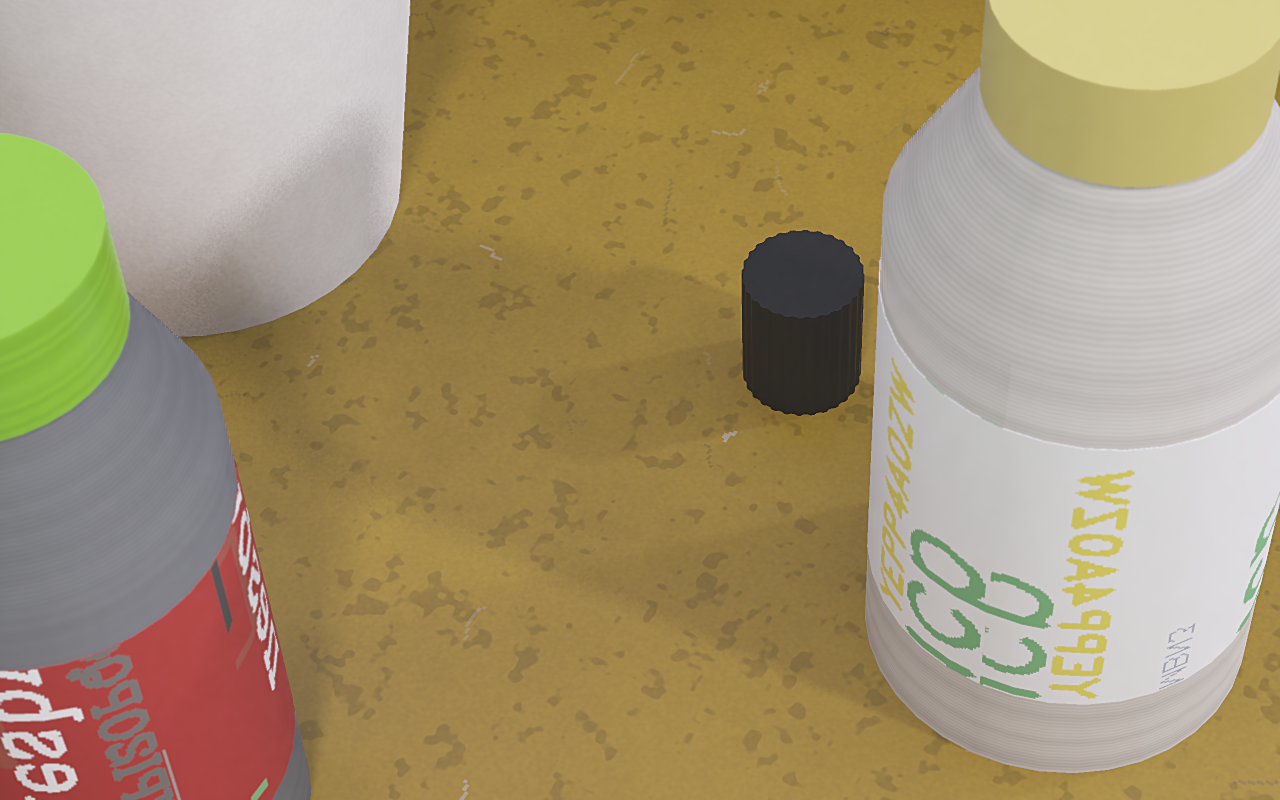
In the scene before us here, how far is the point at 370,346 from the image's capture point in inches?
14.72

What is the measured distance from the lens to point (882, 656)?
33.1 cm

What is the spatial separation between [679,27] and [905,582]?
13.5 centimetres

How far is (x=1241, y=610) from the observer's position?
12.30 inches

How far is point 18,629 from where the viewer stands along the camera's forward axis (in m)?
0.260

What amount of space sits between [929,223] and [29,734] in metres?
0.109

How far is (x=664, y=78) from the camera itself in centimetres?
40.9

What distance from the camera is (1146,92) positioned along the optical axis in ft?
0.821

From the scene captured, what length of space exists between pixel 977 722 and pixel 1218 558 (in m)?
0.040

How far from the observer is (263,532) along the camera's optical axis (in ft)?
1.156

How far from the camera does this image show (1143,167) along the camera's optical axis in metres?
0.258

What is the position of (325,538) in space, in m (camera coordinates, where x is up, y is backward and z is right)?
(-0.019, -0.351, -0.042)

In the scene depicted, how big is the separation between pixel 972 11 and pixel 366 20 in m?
0.115

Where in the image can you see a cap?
[802,322]

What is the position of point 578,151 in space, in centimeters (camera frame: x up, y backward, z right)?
(3.8, -39.9, -0.9)

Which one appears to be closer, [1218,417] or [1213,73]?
[1213,73]

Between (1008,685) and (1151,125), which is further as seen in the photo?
(1008,685)

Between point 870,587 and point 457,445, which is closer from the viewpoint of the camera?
point 870,587
